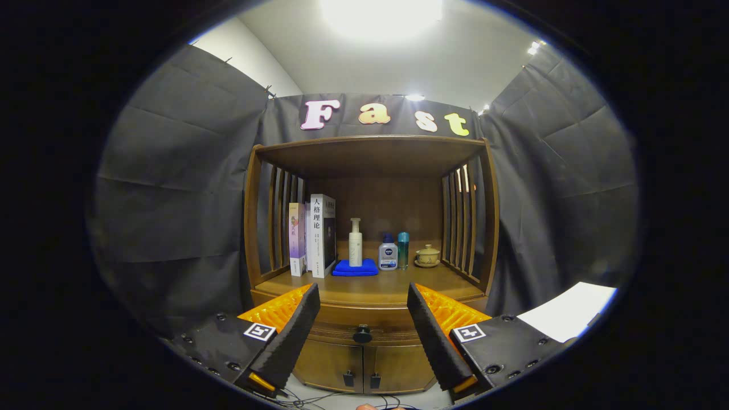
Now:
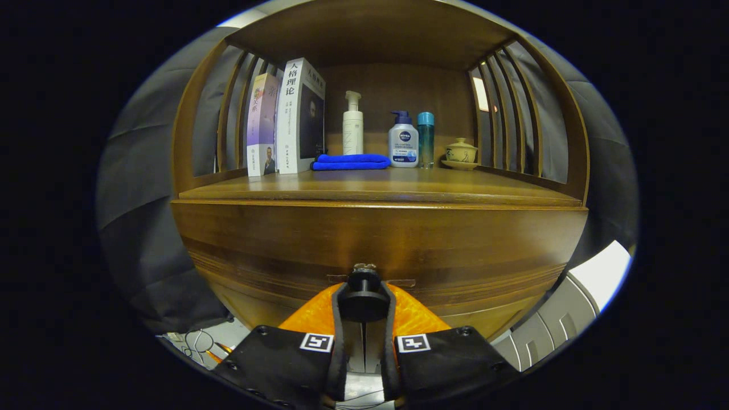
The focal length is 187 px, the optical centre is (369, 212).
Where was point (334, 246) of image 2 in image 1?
[353, 322]
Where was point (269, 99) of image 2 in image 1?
[301, 223]
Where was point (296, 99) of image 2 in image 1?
[321, 232]
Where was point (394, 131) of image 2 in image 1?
[381, 248]
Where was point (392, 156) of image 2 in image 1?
[380, 264]
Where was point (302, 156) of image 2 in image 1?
[326, 266]
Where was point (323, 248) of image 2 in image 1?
[348, 323]
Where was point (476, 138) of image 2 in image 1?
[442, 236]
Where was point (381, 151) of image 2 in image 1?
[374, 257]
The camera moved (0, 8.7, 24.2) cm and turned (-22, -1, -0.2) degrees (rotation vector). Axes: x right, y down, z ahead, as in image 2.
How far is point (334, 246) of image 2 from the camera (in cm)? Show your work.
In image 1: (353, 322)
Lens distortion: too large to triangulate
Depth ≈ 14.5 cm
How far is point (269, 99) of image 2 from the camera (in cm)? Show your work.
In image 1: (301, 223)
Lens distortion: too large to triangulate
Depth ≈ 24.6 cm
